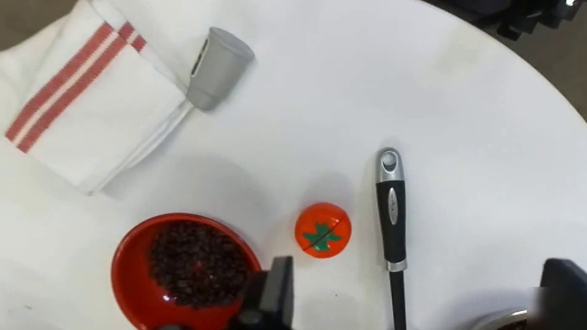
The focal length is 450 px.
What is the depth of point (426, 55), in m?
0.438
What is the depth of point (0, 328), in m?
0.572
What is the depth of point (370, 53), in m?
0.440
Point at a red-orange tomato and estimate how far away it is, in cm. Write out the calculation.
Position in the image: (322, 228)
Edge pixels: (295, 230), (351, 230)
Size in the image = 351 - 295 = 56 px
Real size ~ 5.8 cm
Distance from the camera = focal length * real size / size in the image = 450 * 5.8 / 56 = 46.6 cm
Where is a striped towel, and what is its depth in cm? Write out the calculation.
Position in the image: (104, 105)
Edge pixels: (18, 149), (146, 41)
Size in the image = sqrt((146 - 18)**2 + (149 - 41)**2) = 167 px
Real size ~ 15.8 cm
Distance from the camera = focal length * real size / size in the image = 450 * 15.8 / 167 = 42.6 cm
